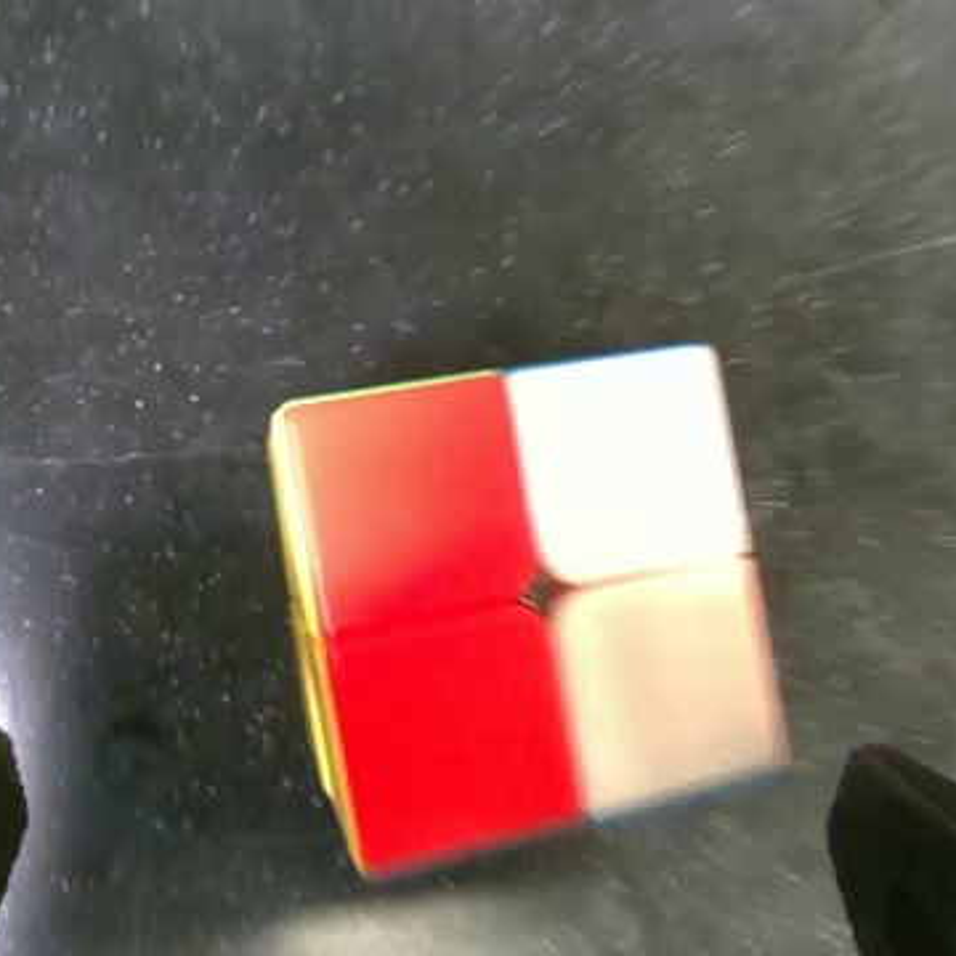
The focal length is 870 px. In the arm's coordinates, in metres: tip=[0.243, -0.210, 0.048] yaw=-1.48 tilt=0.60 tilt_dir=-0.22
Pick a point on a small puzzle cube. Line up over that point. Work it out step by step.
Small puzzle cube: at (511, 617)
Spot straight below the gripper: (415, 734)
Offset right in the image ≈ 0.012 m
Offset up in the image ≈ 0.014 m
Image right, in the arm's axes = (cos(yaw), sin(yaw)) = (cos(-1.48), sin(-1.48)) = (0.091, -0.996)
Image up, in the arm's axes = (-sin(yaw), cos(yaw)) = (0.996, 0.091)
Move = offset right × image right + offset up × image up = 0.012 × (0.091, -0.996) + 0.014 × (0.996, 0.091) = (0.015, -0.011) m
Target = tip + move = (0.243, -0.210) + (0.015, -0.011) = (0.258, -0.221) m
Length of the move = √(0.015² + (-0.011)²) = 0.019 m
Lined up before moving (within 0.02 m)? 0.019 < 0.02, so yes
